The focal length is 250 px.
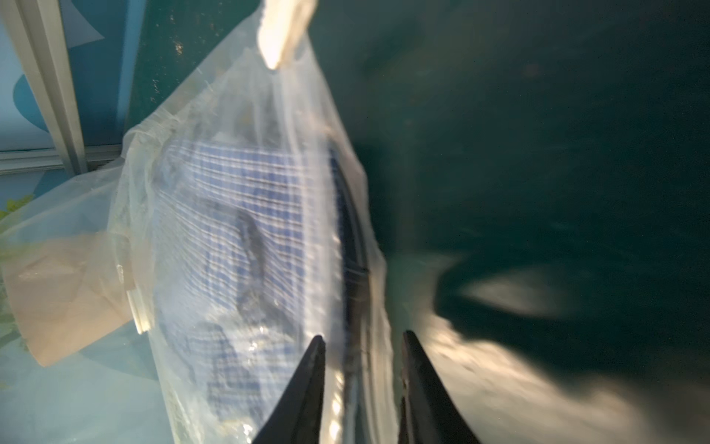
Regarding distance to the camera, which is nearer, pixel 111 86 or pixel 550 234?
pixel 550 234

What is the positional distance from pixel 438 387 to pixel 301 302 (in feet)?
0.207

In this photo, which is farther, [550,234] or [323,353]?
[323,353]

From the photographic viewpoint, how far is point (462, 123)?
0.077 metres

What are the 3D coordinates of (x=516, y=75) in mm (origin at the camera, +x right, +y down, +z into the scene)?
(43, -35, 66)

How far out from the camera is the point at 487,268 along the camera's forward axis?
0.266ft

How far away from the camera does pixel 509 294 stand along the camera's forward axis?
0.257 feet

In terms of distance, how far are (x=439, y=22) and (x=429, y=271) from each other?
0.252ft

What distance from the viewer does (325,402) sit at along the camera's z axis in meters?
0.102

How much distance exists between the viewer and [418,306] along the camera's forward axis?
10.2 cm

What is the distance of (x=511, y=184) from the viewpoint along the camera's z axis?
0.235 feet

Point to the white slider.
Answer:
[284, 30]

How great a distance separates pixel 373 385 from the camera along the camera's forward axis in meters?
0.112

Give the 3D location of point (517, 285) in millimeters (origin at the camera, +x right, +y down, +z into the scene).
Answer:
(50, 20, 76)

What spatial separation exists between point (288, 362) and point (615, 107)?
14.1cm

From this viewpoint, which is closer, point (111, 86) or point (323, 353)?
point (323, 353)

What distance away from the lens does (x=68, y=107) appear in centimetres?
30.9

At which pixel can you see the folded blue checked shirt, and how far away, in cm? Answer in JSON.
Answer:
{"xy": [246, 192], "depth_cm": 11.5}
